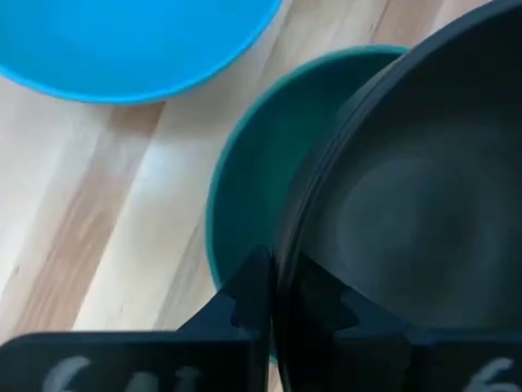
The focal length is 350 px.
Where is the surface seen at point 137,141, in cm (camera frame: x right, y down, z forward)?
(-7.3, -3.3, 20.5)

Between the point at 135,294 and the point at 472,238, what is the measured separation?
0.18 meters

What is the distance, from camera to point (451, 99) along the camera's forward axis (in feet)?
0.40

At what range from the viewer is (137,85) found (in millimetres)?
144

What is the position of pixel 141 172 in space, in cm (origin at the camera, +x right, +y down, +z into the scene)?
(-7.1, -1.4, 20.6)

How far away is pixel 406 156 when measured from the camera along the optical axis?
132 mm

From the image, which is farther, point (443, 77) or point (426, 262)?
point (426, 262)

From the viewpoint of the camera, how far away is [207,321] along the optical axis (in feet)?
0.20

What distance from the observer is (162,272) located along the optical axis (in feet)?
0.69

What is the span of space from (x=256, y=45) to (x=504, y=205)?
0.504 feet

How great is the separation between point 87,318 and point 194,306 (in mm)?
64

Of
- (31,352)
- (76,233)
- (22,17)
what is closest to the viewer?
(31,352)

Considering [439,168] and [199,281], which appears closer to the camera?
[439,168]

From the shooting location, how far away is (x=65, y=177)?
198 millimetres

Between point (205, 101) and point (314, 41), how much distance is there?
77 millimetres

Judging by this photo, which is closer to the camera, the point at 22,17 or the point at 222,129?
the point at 22,17

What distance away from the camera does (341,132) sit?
0.276ft

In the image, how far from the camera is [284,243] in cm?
8.7

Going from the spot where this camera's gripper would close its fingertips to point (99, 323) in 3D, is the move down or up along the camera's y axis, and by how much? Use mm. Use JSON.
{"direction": "down", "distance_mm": 57}

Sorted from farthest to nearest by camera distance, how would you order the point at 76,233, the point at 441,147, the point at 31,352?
the point at 76,233 → the point at 441,147 → the point at 31,352

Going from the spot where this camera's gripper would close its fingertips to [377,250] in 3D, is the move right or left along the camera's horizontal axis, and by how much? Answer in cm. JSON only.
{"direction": "right", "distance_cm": 4.1}

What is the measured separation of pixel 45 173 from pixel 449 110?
0.668 ft

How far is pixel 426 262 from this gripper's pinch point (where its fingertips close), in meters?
0.07

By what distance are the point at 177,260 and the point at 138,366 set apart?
0.18 meters

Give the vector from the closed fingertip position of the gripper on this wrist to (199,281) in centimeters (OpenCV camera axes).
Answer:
(-4.2, 3.3, 10.7)

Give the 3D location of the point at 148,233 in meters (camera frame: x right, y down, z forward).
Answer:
(-0.068, 0.023, 0.209)

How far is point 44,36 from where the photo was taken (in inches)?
6.26
